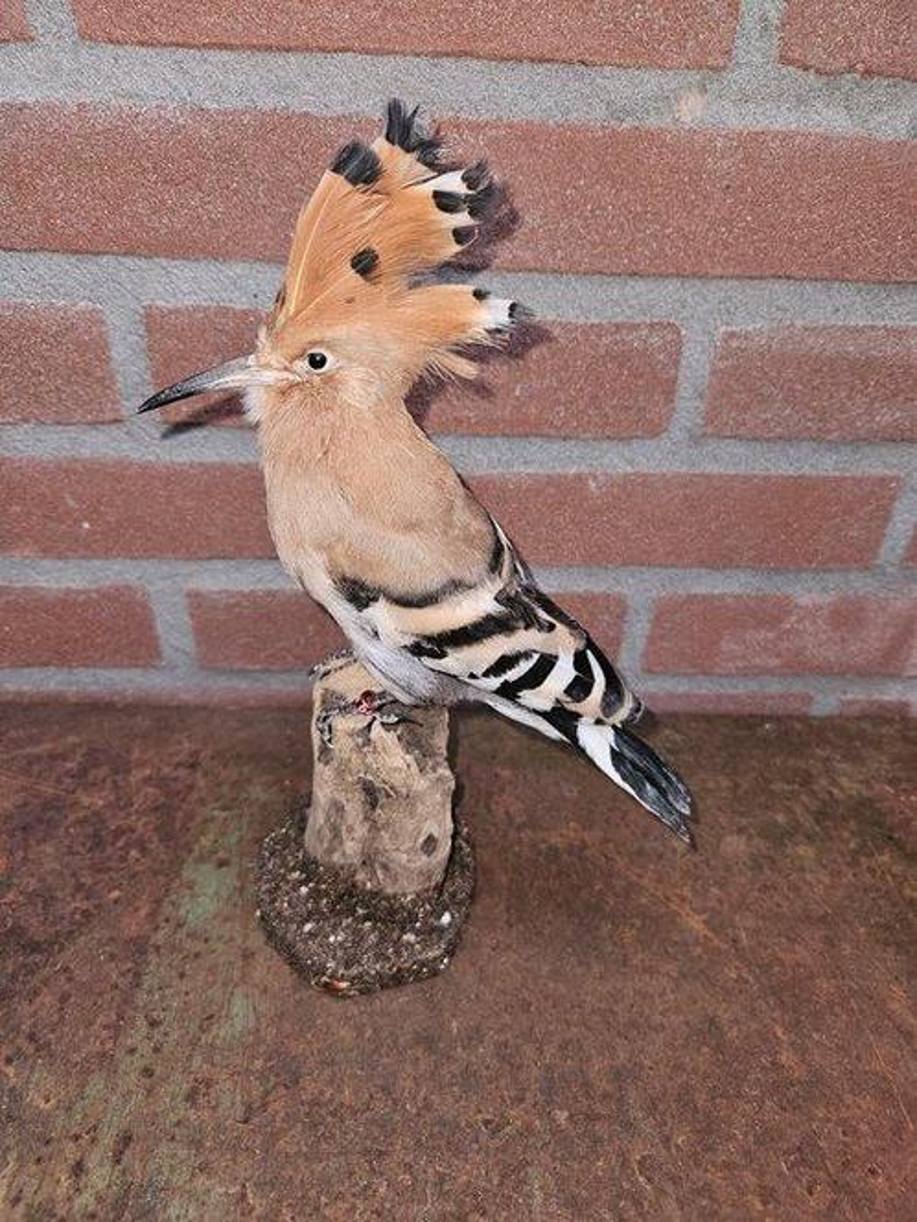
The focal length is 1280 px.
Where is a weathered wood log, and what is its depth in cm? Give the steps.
Pixel: (369, 845)
Endpoints: (354, 992), (376, 683)
Apparent size = √((376 − 354)² + (992 − 683)²) = 310 px
Actual size ≈ 11.2 cm
Depth = focal length × actual size ÷ apparent size = 1280 × 11.2 ÷ 310 = 46.2 cm
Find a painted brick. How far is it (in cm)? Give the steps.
Pixel: (488, 405)
Endpoints: (150, 354), (673, 391)
Apparent size = √((673 − 150)² + (391 − 354)²) = 524 px
Actual size ≈ 20.4 cm
Depth = focal length × actual size ÷ apparent size = 1280 × 20.4 ÷ 524 = 49.8 cm
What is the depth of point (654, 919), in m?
0.473
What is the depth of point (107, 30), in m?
0.435
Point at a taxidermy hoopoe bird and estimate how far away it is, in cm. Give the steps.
Pixel: (394, 472)
Endpoints: (317, 190), (682, 836)
Apparent size = √((682 − 317)² + (836 − 190)²) = 742 px
Actual size ≈ 26.6 cm
Depth = focal length × actual size ÷ apparent size = 1280 × 26.6 ÷ 742 = 45.9 cm
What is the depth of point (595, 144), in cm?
45.5
